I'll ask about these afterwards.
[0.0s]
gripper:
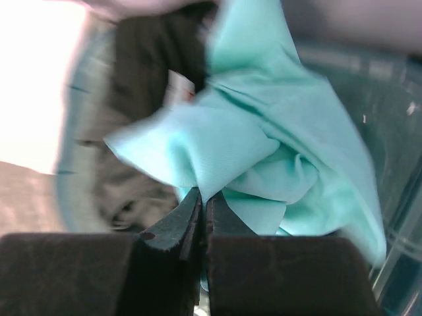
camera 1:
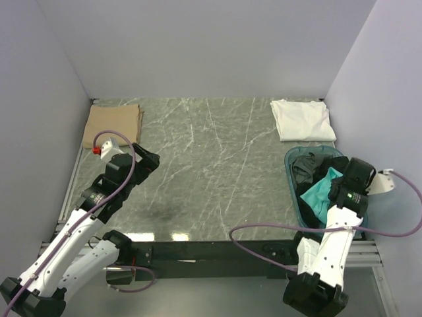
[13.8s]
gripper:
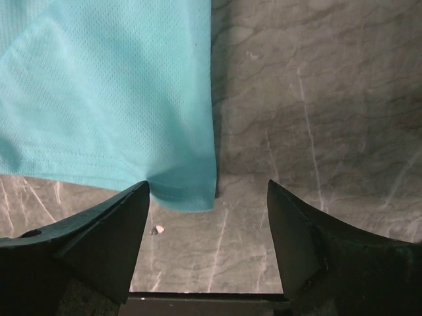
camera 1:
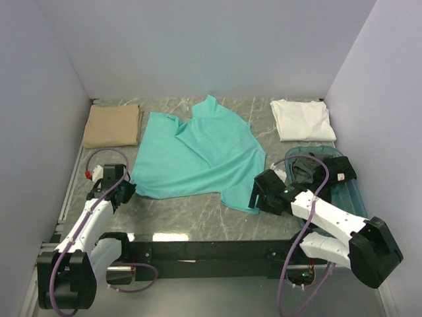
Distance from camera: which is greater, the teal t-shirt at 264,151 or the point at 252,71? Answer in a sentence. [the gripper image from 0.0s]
Of the teal t-shirt at 264,151 and the point at 252,71, the one farther from the camera is the point at 252,71.
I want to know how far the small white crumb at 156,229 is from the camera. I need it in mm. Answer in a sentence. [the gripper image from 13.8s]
The camera depth at the small white crumb at 156,229 is 194 millimeters.
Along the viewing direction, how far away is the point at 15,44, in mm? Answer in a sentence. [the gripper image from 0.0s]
The picture puts the point at 15,44 at a depth of 386 millimeters.
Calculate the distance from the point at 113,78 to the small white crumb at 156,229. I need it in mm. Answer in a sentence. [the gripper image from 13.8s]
Measured in 3D, the distance from the point at 113,78 to the small white crumb at 156,229 is 111 millimeters.
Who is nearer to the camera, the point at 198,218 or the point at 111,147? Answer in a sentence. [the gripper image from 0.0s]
Measured from the camera, the closer of the point at 198,218 and the point at 111,147 is the point at 198,218.
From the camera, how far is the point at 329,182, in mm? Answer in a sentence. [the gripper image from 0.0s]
The range from the camera to the point at 329,182 is 172 millimeters.
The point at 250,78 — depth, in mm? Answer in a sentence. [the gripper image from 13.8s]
The distance from the camera to the point at 250,78 is 131 millimeters.
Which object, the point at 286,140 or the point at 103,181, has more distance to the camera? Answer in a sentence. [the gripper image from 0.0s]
Comparing the point at 103,181 and the point at 286,140, the more distant object is the point at 103,181.
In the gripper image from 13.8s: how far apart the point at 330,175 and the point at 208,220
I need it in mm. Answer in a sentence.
The estimated distance from the point at 208,220 to the point at 330,175 is 85 millimeters.
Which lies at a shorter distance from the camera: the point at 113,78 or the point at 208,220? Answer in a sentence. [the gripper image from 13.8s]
Between the point at 113,78 and the point at 208,220, the lens is nearest to the point at 113,78.
